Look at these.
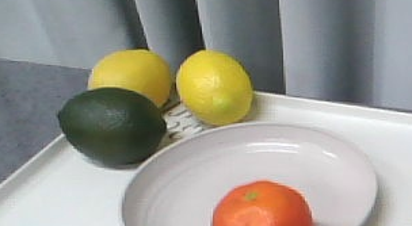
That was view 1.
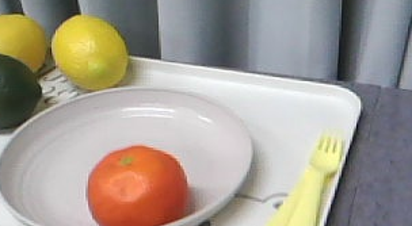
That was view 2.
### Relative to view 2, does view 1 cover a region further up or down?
Up.

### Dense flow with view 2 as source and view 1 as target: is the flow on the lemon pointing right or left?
Right.

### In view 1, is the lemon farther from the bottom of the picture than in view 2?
No.

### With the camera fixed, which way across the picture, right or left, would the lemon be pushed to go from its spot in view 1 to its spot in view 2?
Left.

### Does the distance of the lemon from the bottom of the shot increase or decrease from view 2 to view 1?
Decrease.

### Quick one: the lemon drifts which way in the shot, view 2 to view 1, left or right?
Right.

